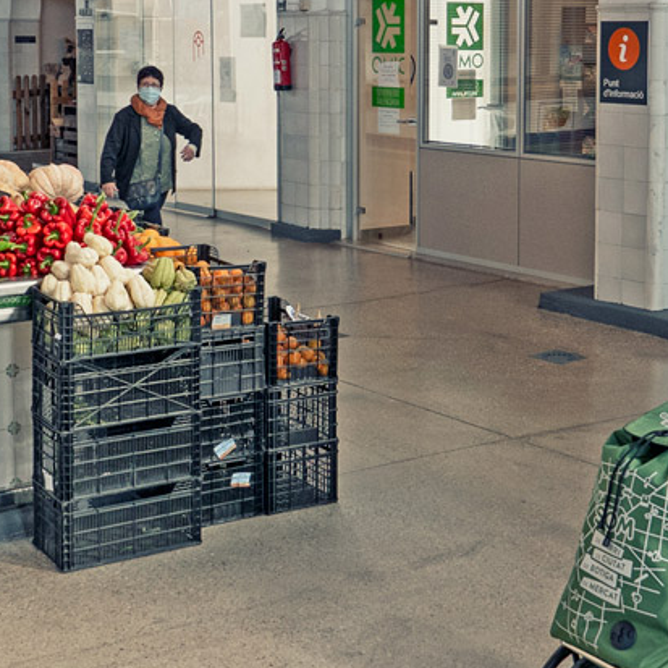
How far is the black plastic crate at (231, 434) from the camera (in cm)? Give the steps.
Endpoints: (231, 397), (231, 464)
Actual size ≈ 26.5 cm
Size in pixels = 464 - 397 = 67 px
Focal length ≈ 1430 px
Depth = focal length × actual size / size in pixels = 1430 × 26.5 / 67 = 565.6 cm
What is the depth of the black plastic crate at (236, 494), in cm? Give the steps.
Endpoints: (261, 456), (204, 525)
Actual size ≈ 35.4 cm
Size in pixels = √((261 - 204)² + (525 - 456)²) = 89 px
Depth = focal length × actual size / size in pixels = 1430 × 35.4 / 89 = 568.8 cm
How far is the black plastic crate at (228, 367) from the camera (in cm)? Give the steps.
Endpoints: (233, 328), (233, 397)
Actual size ≈ 27.0 cm
Size in pixels = 397 - 328 = 69 px
Depth = focal length × actual size / size in pixels = 1430 × 27.0 / 69 = 559.6 cm
